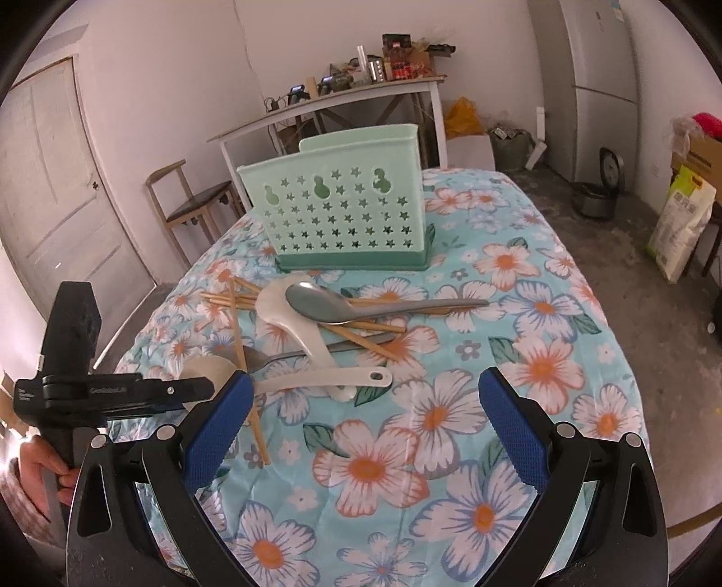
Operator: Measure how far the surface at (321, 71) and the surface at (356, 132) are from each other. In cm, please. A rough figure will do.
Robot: 223 cm
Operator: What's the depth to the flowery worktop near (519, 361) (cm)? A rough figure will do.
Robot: 17 cm
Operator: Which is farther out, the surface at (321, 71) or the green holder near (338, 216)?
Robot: the surface at (321, 71)
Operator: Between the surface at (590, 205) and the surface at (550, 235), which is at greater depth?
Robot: the surface at (590, 205)
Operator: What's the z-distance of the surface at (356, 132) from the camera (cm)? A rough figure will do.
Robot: 24 cm
